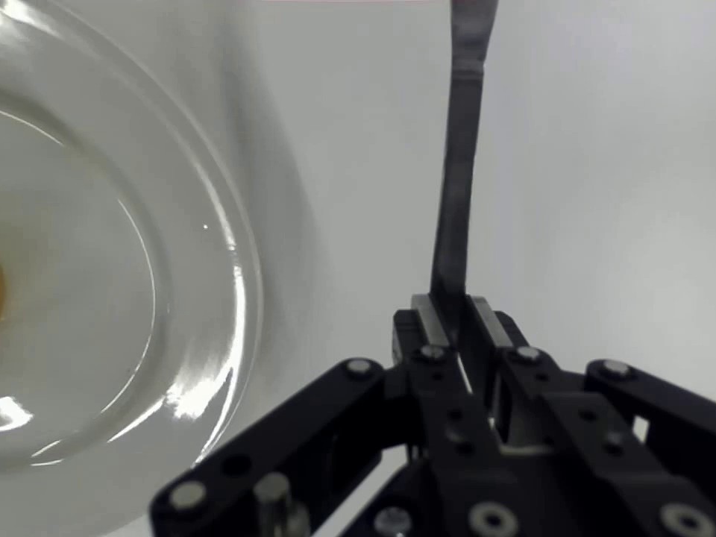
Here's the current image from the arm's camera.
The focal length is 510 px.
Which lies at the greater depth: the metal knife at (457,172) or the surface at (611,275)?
The surface at (611,275)
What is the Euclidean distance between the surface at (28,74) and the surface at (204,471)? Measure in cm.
18 centimeters
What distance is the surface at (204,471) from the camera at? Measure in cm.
9 centimeters
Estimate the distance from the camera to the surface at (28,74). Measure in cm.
19 centimeters
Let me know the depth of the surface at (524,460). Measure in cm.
9 centimeters
